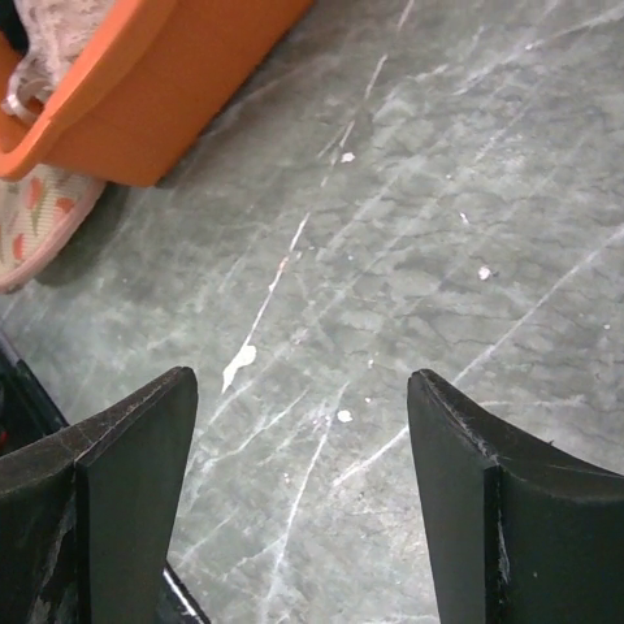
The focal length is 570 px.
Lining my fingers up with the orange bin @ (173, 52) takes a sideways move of 8.3 cm to the left.
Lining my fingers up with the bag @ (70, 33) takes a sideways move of 15.6 cm to the left.
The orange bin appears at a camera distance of 32.7 cm.
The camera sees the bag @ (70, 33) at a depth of 35.5 cm.
